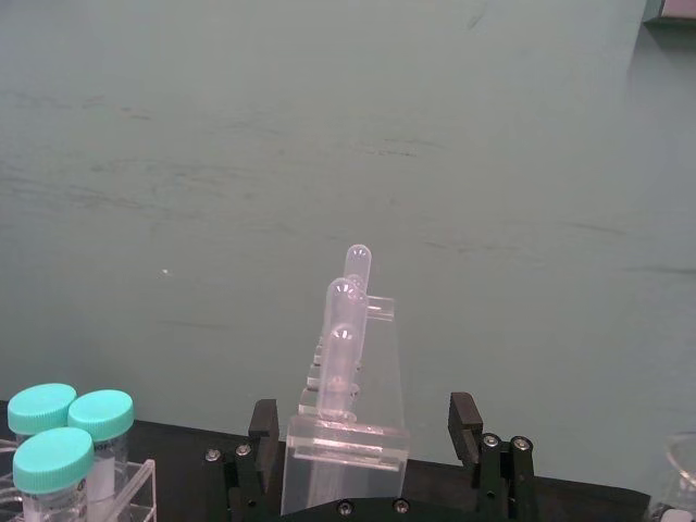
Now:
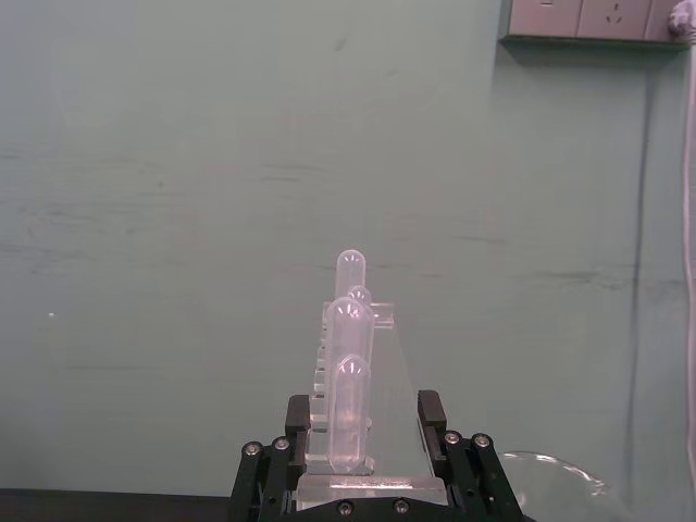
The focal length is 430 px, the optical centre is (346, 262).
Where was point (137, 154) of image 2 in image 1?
[263, 122]
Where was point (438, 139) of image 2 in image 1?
[565, 125]
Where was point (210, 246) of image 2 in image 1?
[323, 216]
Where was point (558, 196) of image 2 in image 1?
[684, 191]
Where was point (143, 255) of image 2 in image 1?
[256, 220]
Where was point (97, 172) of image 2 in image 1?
[223, 136]
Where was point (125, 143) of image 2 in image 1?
[253, 109]
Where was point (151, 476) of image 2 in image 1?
[238, 433]
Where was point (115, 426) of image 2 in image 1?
[211, 382]
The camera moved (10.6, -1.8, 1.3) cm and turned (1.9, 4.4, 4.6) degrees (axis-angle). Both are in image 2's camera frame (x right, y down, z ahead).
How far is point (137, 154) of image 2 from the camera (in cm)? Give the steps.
In image 1: (263, 122)
Lens distortion: small
Without the rotation = (263, 122) rotated by (-1.9, -4.4, -4.6) degrees = (219, 144)
Parallax in x = 219 - 137 = 82 px
Pixels from centre = 219 - 346 = -127 px
Depth = (focal length · move right - pixels from centre · move ahead) / parallax = (430 · 10.6 - (-127) · 1.3) / 82 = (4558 - (-165.1)) / 82 = 4723.1 / 82 = 57.6 cm
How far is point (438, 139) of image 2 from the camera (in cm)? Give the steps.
In image 1: (565, 125)
Lens distortion: small
Without the rotation = (565, 125) rotated by (-1.9, -4.4, -4.6) degrees = (513, 130)
Parallax in x = 513 - 438 = 75 px
Pixels from centre = 513 - 346 = 167 px
Depth = (focal length · move right - pixels from centre · move ahead) / parallax = (430 · 10.6 - 167 · 1.3) / 75 = (4558 - 217.1) / 75 = 4340.9 / 75 = 57.9 cm
